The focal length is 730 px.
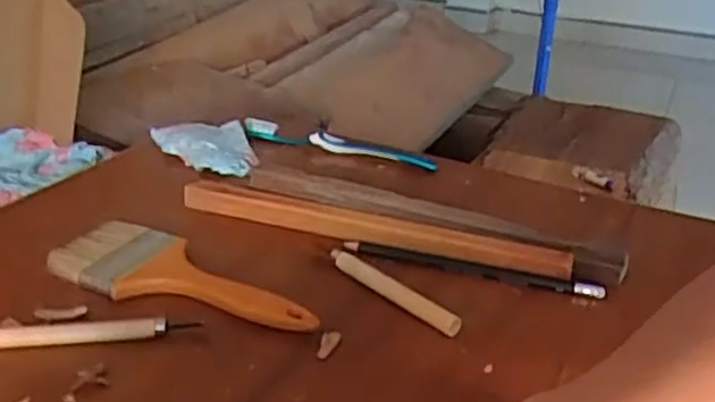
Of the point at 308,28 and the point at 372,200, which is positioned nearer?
the point at 372,200

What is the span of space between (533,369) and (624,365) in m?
0.186

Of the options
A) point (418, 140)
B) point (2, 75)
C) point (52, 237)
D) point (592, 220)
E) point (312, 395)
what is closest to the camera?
point (312, 395)

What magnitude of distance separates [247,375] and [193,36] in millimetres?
1194

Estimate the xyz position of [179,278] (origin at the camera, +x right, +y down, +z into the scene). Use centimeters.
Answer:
(-11.3, 5.0, 46.6)

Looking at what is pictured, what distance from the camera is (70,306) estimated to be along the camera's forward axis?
0.452 metres

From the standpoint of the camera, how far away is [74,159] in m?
0.807

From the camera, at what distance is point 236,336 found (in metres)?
0.433

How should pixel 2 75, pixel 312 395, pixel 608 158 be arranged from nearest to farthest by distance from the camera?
1. pixel 312 395
2. pixel 2 75
3. pixel 608 158

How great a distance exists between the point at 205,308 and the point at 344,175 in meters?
0.254

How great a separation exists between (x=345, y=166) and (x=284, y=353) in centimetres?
28.4

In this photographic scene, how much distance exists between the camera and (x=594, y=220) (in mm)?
589

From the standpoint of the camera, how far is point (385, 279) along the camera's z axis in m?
0.475

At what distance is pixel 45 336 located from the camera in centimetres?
41.5

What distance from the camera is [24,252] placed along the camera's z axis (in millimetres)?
511

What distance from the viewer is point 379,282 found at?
0.477 meters

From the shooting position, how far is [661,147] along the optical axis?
4.320ft

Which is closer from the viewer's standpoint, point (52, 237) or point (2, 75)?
point (52, 237)

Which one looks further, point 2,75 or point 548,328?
point 2,75

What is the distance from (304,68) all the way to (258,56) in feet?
0.535

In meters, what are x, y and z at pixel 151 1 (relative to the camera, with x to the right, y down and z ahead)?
(-0.424, -0.410, 1.502)

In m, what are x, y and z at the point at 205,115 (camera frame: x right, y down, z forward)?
(-0.246, -0.139, 1.184)

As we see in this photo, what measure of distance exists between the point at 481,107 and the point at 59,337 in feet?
4.251
